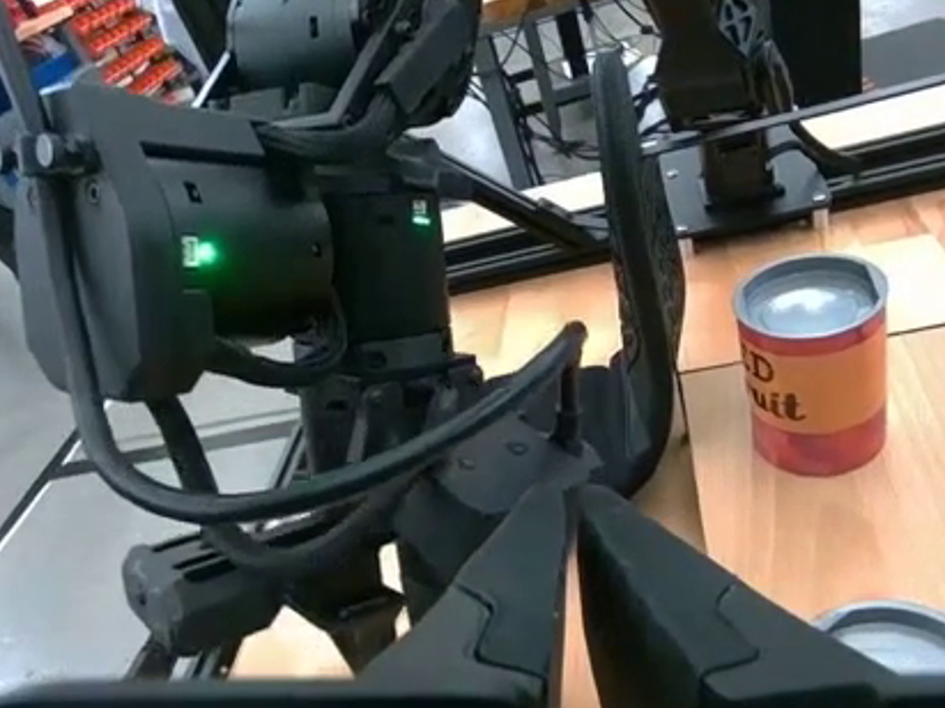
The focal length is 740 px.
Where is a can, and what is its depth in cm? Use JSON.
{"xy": [812, 302], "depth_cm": 32.9}
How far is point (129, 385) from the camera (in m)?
0.185
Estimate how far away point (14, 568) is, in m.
2.072
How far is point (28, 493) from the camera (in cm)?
234.1
